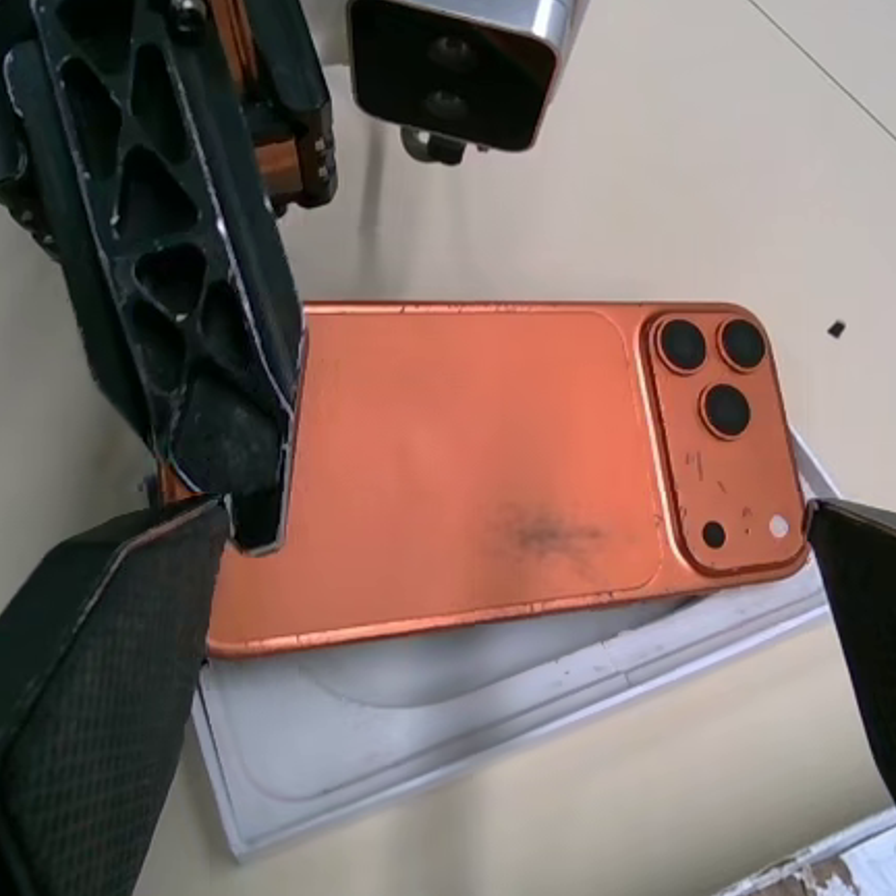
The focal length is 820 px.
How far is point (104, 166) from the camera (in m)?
0.104
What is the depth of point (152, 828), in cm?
7.8
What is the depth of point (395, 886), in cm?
18.0
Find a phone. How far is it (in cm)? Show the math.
Pixel: (509, 459)
Edges: (469, 303), (512, 617)
Apparent span = sqrt((512 - 469)^2 + (617 - 303)^2) = 317 px
Physical span: about 7.6 cm
Depth = focal length * physical span / apparent span = 820 * 7.6 / 317 = 19.7 cm
